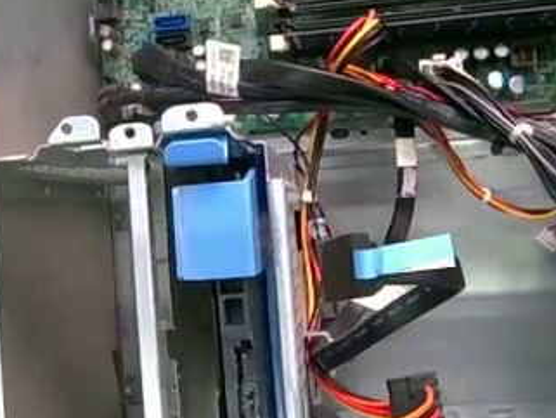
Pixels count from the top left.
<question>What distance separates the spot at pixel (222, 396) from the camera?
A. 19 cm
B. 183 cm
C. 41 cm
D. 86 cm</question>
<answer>A</answer>
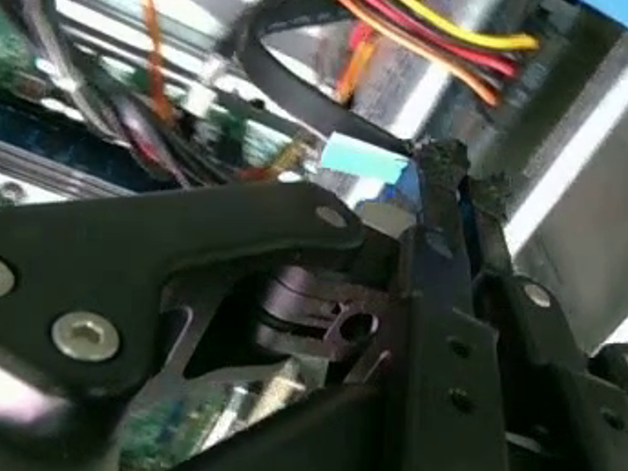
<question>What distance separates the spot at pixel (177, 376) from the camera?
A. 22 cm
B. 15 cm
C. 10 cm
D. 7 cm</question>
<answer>C</answer>
